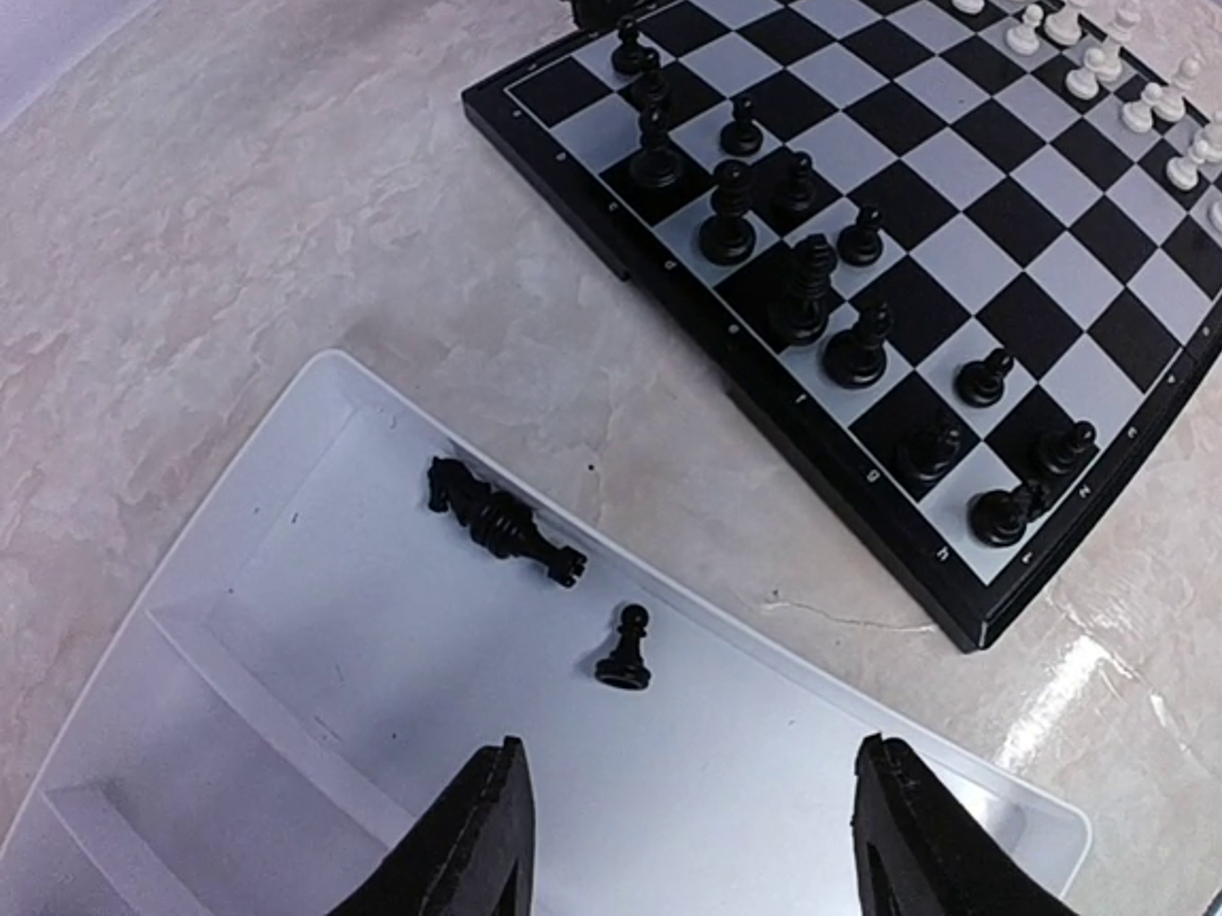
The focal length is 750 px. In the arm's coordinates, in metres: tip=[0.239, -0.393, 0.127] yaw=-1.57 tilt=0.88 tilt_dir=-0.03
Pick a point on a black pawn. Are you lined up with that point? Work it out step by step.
Black pawn: at (621, 670)
Spot straight below the gripper: (680, 750)
Offset right in the image ≈ -0.016 m
Offset up in the image ≈ 0.024 m
Image right, in the arm's axes = (cos(yaw), sin(yaw)) = (cos(-1.57), sin(-1.57)) = (0.001, -1.000)
Image up, in the arm's axes = (-sin(yaw), cos(yaw)) = (1.000, 0.001)
Move = offset right · image right + offset up · image up = -0.016 · (0.001, -1.000) + 0.024 · (1.000, 0.001) = (0.024, 0.016) m
New position = tip + move = (0.239, -0.393) + (0.024, 0.016) = (0.263, -0.377) m
Distance to move = √(0.024² + 0.016²) = 0.029 m
Lined up (within 0.02 m)? 0.029 ≥ 0.02, so no
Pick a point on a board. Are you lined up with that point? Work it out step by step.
Board: at (1042, 241)
Spot straight below the gripper: (680, 750)
Offset right in the image ≈ 0.139 m
Offset up in the image ≈ 0.167 m
Image right, in the arm's axes = (cos(yaw), sin(yaw)) = (cos(-1.57), sin(-1.57)) = (0.001, -1.000)
Image up, in the arm's axes = (-sin(yaw), cos(yaw)) = (1.000, 0.001)
Move = offset right · image right + offset up · image up = 0.139 · (0.001, -1.000) + 0.167 · (1.000, 0.001) = (0.167, -0.139) m
New position = tip + move = (0.239, -0.393) + (0.167, -0.139) = (0.406, -0.532) m
Distance to move = √(0.167² + (-0.139)²) = 0.217 m
Lined up (within 0.02 m)? 0.217 ≥ 0.02, so no
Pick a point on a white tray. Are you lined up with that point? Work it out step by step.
White tray: at (324, 649)
Spot straight below the gripper: (680, 750)
Offset right in the image ≈ -0.111 m
Offset up in the image ≈ 0.027 m
Image right, in the arm's axes = (cos(yaw), sin(yaw)) = (cos(-1.57), sin(-1.57)) = (0.001, -1.000)
Image up, in the arm's axes = (-sin(yaw), cos(yaw)) = (1.000, 0.001)
Move = offset right · image right + offset up · image up = -0.111 · (0.001, -1.000) + 0.027 · (1.000, 0.001) = (0.027, 0.111) m
New position = tip + move = (0.239, -0.393) + (0.027, 0.111) = (0.266, -0.282) m
Distance to move = √(0.027² + 0.111²) = 0.114 m
Lined up (within 0.02 m)? 0.114 ≥ 0.02, so no
